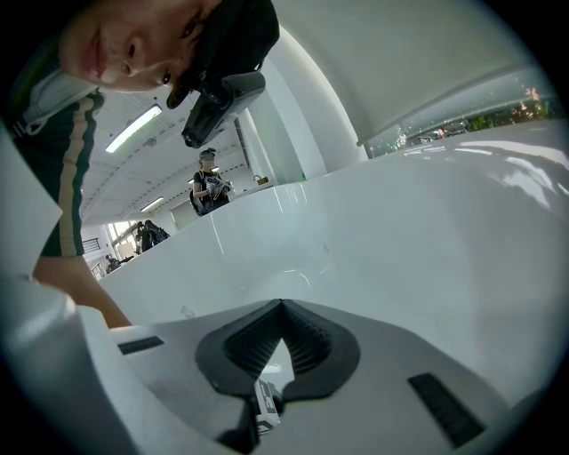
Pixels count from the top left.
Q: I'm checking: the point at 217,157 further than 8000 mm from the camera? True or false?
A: False
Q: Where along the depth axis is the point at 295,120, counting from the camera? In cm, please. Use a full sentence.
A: The distance between the lens and the point at 295,120 is 42.9 cm.
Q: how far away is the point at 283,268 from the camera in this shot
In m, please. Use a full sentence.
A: Along the camera's viewing axis, the point at 283,268 is 0.754 m out.
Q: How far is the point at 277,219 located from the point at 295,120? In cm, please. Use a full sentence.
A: The vector from the point at 277,219 to the point at 295,120 has a length of 49.9 cm.
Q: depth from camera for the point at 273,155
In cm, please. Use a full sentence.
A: The point at 273,155 has a depth from the camera of 155.6 cm.
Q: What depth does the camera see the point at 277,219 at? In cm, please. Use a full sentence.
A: In this image, the depth of the point at 277,219 is roughly 76.0 cm.
